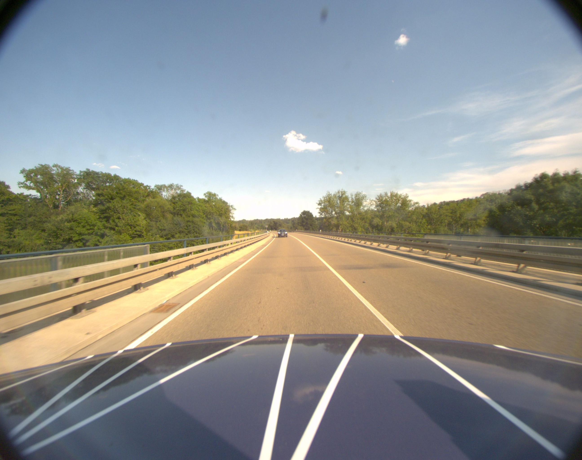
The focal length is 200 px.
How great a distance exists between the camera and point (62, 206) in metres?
69.4

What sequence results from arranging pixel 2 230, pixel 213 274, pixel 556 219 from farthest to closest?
pixel 2 230, pixel 556 219, pixel 213 274

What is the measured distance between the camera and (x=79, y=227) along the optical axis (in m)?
42.7

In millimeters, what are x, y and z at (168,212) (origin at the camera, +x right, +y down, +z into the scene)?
(-45980, -7411, 76087)

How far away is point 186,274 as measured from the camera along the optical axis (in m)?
7.28

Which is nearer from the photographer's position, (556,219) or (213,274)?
(213,274)

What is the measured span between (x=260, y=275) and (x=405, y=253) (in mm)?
8710

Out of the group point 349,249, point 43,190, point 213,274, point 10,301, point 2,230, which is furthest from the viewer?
point 43,190

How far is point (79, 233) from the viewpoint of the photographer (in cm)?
4224

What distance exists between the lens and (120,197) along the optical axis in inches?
1906

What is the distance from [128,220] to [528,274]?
225ft

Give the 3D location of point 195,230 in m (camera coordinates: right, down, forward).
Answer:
(-25.07, -0.46, 52.90)

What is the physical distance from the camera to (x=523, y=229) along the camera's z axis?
70.1ft

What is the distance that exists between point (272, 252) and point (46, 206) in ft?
282

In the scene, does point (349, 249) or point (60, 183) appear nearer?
point (349, 249)

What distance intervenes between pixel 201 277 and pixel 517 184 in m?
34.2

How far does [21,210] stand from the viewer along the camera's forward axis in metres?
59.0

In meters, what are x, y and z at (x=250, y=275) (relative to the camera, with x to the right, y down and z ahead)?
(-1.57, 1.61, 7.69)

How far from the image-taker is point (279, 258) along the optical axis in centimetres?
1167

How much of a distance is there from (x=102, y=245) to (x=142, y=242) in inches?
263

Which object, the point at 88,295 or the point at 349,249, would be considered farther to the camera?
the point at 349,249

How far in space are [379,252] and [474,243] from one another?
523 cm

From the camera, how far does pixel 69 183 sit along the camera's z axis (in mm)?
63458
